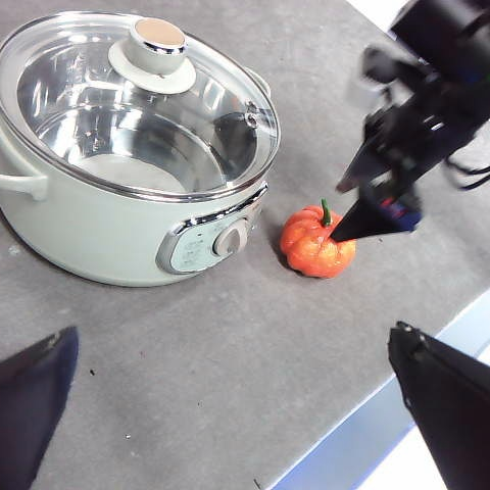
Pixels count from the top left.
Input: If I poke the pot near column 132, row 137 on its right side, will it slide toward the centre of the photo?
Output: No.
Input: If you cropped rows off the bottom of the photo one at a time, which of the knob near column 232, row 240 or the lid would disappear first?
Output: The knob.
